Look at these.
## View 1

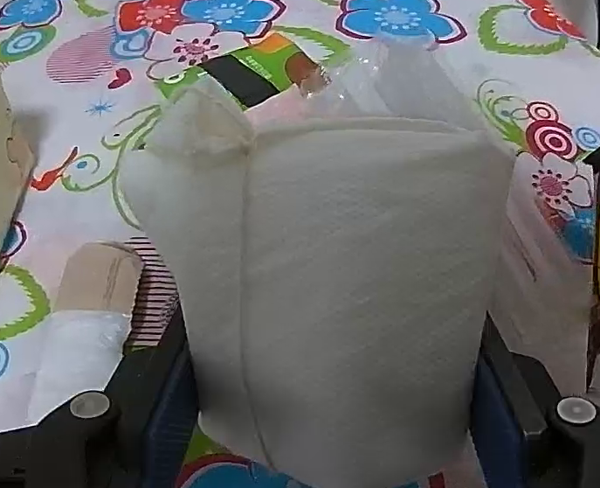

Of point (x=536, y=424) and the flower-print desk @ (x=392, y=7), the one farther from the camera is the flower-print desk @ (x=392, y=7).
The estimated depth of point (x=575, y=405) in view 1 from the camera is 75 mm.
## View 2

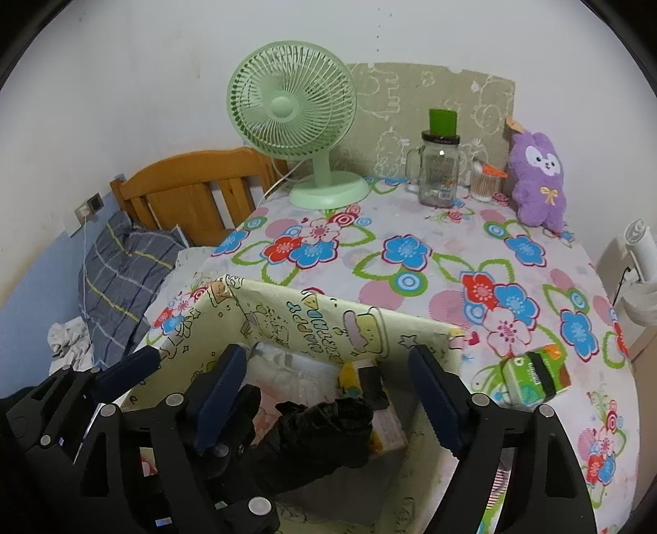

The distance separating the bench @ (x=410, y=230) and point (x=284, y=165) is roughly 404 mm.
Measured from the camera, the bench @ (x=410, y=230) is 390 mm away.
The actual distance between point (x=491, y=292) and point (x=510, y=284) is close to 42 mm.
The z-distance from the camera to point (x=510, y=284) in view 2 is 279 mm.
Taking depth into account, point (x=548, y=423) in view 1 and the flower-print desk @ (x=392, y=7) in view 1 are 311 mm apart.
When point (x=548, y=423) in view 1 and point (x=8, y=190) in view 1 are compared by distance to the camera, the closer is point (x=548, y=423) in view 1.
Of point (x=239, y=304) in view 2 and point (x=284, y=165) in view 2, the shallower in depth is point (x=239, y=304) in view 2.
